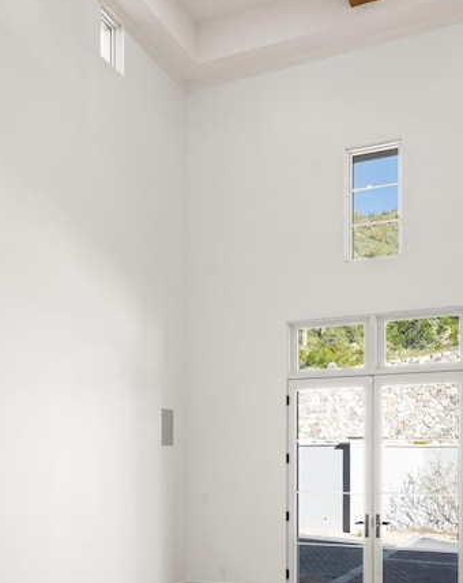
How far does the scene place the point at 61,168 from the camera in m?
6.45

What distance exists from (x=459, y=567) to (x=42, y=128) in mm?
5389

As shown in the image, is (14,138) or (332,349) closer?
(14,138)

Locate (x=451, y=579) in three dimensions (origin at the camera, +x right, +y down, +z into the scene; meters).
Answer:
(2.08, 2.72, 6.69)

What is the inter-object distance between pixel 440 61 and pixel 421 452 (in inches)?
155

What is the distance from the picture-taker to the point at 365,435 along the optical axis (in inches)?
289

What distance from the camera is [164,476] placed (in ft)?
24.8

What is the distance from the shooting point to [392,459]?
718 centimetres

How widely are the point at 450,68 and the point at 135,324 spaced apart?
13.3 feet

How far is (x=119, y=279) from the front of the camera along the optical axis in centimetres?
714

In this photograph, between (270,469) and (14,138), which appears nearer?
(14,138)

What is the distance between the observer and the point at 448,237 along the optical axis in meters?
7.18

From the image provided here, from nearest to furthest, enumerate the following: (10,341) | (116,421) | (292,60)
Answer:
(10,341) < (116,421) < (292,60)

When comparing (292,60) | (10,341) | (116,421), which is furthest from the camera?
(292,60)

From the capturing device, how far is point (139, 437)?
7.19m

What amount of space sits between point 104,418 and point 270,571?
2.48 metres

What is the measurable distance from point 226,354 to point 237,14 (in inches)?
147

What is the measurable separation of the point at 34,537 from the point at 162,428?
7.21 ft

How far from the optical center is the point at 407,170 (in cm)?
750

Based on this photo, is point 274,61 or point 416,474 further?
point 274,61

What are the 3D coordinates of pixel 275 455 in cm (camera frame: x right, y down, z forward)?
(47, 174, 765)

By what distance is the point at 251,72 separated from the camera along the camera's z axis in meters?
8.47

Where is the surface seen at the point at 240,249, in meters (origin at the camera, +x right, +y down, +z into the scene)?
(0.10, -0.45, 8.21)
